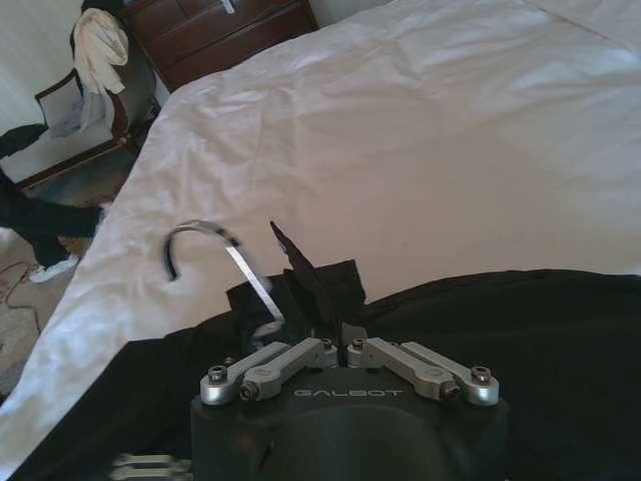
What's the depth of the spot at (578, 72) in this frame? 57.5 cm
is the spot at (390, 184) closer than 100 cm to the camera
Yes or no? Yes
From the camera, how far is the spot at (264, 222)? 63.2 cm
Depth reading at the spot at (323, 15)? 301.4 cm
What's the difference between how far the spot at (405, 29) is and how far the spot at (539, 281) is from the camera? 67.8 cm
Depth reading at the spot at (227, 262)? 59.5 cm
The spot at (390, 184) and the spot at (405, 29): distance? 66.9 cm
